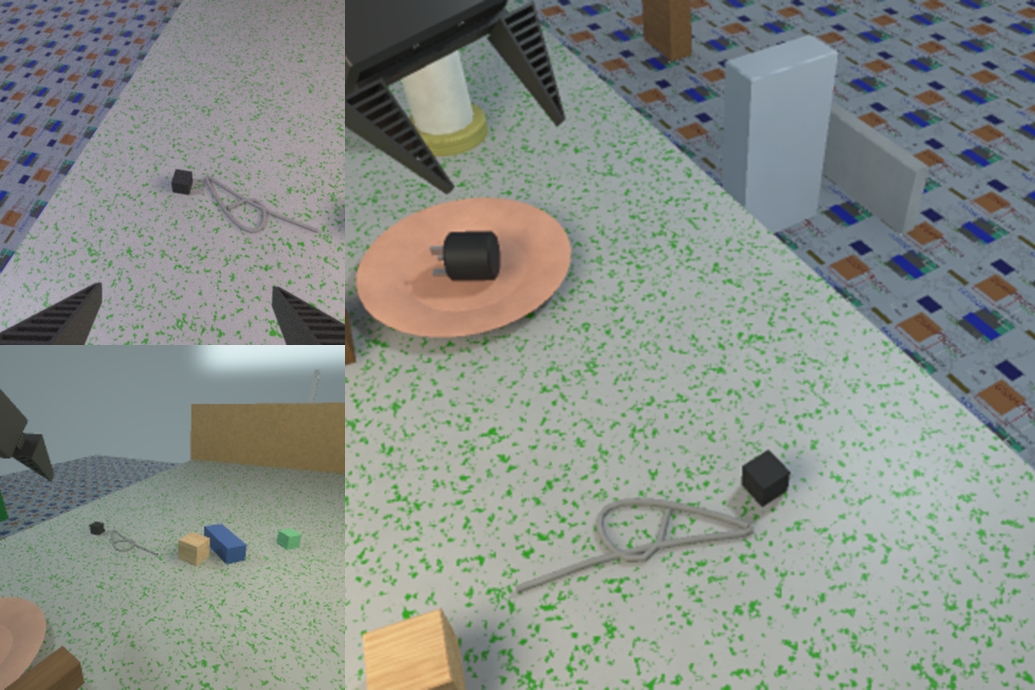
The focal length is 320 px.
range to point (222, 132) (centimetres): 52.2
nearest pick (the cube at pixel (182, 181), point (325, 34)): cube at pixel (182, 181)
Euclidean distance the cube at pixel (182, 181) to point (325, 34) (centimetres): 50.3
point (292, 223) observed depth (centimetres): 40.8
